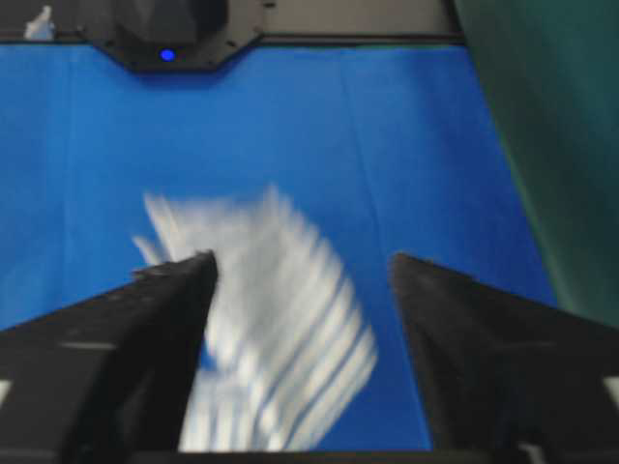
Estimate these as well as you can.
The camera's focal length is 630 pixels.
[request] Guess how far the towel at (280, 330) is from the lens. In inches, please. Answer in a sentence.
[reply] The depth is 19.9 in.
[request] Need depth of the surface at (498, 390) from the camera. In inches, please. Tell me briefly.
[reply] Looks like 3.8 in.
